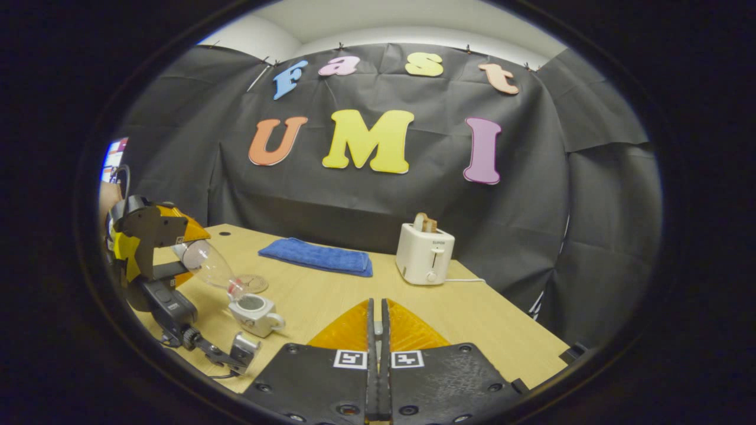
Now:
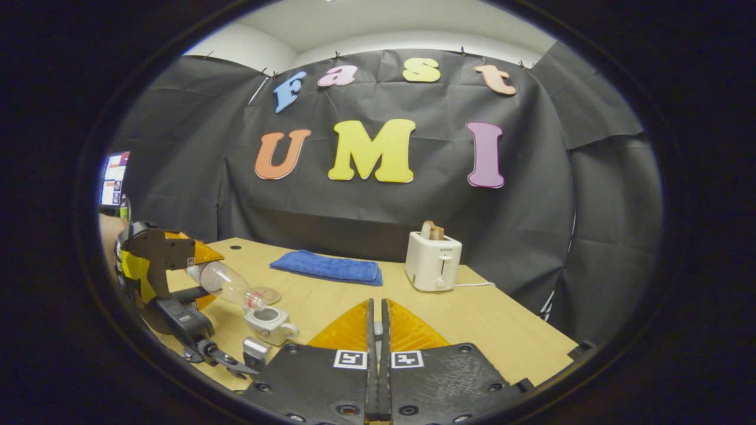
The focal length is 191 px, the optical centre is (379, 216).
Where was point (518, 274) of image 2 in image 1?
[509, 272]
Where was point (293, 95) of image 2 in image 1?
[292, 83]
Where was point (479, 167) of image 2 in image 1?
[475, 163]
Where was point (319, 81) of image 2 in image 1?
[320, 70]
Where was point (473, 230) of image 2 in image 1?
[465, 226]
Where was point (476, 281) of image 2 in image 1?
[466, 277]
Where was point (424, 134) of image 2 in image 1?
[422, 127]
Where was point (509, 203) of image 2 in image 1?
[503, 201]
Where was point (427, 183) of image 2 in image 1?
[422, 175]
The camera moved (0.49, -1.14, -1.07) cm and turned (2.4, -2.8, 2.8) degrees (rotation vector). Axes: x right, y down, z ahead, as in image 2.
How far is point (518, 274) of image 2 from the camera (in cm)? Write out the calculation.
Same point in image 1: (509, 272)
Lens distortion: too large to triangulate
Depth by eye ≈ 58.3 cm
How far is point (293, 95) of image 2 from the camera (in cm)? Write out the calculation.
Same point in image 1: (292, 83)
Lens distortion: too large to triangulate
Depth by eye ≈ 85.6 cm
